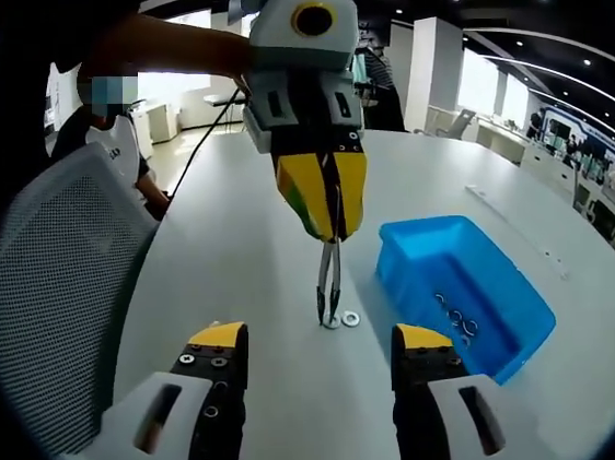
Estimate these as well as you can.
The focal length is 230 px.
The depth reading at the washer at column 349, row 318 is 7.2 inches.
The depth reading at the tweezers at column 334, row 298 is 6.0 inches.
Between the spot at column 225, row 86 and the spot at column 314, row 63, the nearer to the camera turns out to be the spot at column 314, row 63.
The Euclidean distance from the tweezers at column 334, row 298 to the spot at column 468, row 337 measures 5.3 inches.
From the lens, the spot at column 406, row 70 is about 131.6 inches away.
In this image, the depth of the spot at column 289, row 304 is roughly 7.7 inches.
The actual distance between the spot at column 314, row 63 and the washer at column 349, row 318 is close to 8.0 inches.
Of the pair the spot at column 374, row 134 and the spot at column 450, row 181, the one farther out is the spot at column 374, row 134.
